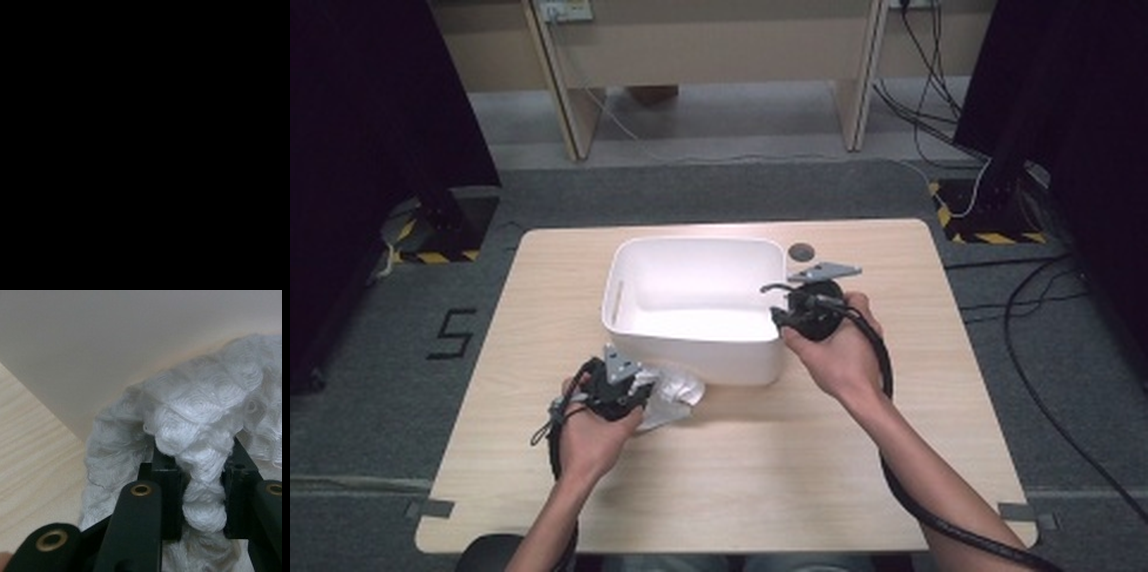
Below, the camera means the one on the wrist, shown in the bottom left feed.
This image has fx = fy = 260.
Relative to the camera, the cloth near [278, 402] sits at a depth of 8.5 centimetres.
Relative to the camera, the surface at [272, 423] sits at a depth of 8.7 centimetres.
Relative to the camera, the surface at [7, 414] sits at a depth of 20.5 centimetres.
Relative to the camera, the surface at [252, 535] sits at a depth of 7.2 centimetres.
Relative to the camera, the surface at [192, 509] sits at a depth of 7.9 centimetres.
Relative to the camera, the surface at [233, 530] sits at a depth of 7.6 centimetres.
